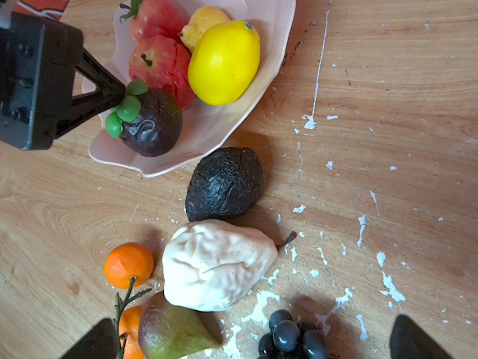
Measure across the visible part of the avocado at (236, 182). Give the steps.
True size ≈ 6.3 cm
Opposite edges: (189, 184), (263, 182)
Size in the image = √((263 - 189)² + (184 - 182)²) = 74 px
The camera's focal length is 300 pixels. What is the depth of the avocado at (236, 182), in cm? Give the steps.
Distance = focal length · true size / size in the image = 300 · 6.3 / 74 = 25.5 cm
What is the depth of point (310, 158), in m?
0.28
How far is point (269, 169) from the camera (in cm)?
29.3
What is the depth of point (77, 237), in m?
0.38
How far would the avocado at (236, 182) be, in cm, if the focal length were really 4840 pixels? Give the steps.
Distance = focal length · true size / size in the image = 4840 · 6.3 / 74 = 412.1 cm
